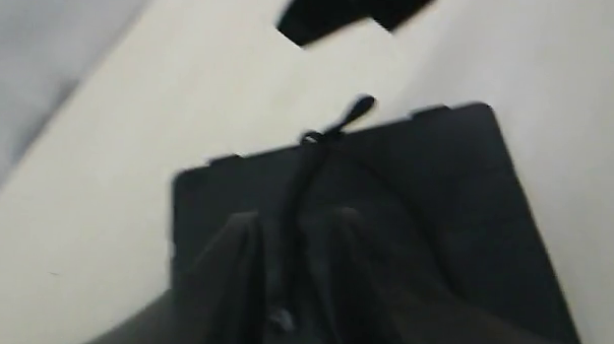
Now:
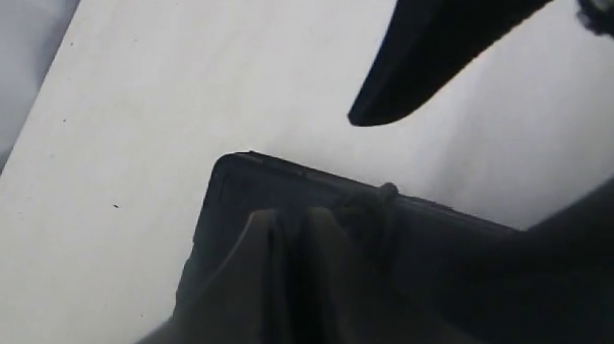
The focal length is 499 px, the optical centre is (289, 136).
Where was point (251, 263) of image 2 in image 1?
on the gripper
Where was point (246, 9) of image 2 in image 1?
[195, 120]
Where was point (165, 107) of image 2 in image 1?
[116, 192]
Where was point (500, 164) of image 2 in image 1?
hidden
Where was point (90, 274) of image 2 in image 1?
[24, 335]
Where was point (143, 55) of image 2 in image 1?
[107, 148]
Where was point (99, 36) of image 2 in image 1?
[73, 129]
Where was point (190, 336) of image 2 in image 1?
on the gripper
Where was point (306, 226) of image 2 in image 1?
on the gripper
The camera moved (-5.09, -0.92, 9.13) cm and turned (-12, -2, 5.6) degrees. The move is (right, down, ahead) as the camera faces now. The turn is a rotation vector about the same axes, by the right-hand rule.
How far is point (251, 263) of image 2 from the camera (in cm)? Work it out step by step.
In image 1: it moves with the camera, so can't triangulate
Estimated depth ≈ 8.9 cm
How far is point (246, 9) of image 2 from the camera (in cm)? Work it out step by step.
In image 1: (195, 120)
Lens distortion: small
Corrected for the turn = (195, 120) rotated by (12, 2, -5.6) degrees = (204, 22)
Shift in x = 204 − 246 = -42 px
Pixels from centre = 204 − 289 = -85 px
Depth = (focal length × move right − pixels from centre × move ahead) ÷ shift = (499 × (-5.09) − (-85) × 9.13) ÷ (-42) = (-2539.91 − (-776.05)) ÷ (-42) = -1763.86 ÷ (-42) = 42.0 cm
